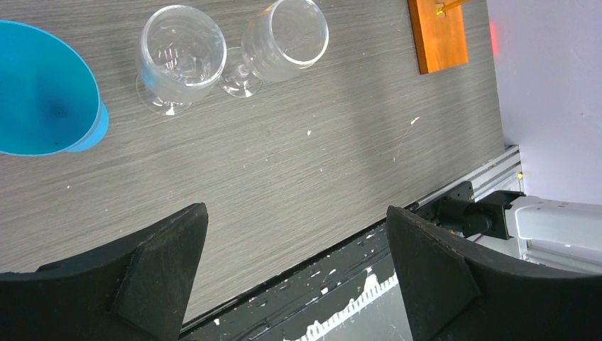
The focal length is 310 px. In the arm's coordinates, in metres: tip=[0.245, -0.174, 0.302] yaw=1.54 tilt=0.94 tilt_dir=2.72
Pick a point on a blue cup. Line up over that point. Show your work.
Blue cup: at (43, 85)
Spot straight below the gripper: (194, 180)
Gap right in the image ≈ -0.139 m
Gap up in the image ≈ 0.089 m
Image right, in the arm's axes = (cos(yaw), sin(yaw)) = (cos(1.54), sin(1.54)) = (0.031, 1.000)
Image up, in the arm's axes = (-sin(yaw), cos(yaw)) = (-1.000, 0.031)
Move = gap right × image right + gap up × image up = -0.139 × (0.031, 1.000) + 0.089 × (-1.000, 0.031) = (-0.093, -0.136) m
New position = tip + move = (0.245, -0.174) + (-0.093, -0.136) = (0.152, -0.310) m
Length of the move = √((-0.093)² + (-0.136)²) = 0.165 m
Already lined up (within 0.02 m)? 0.165 ≥ 0.02, so no
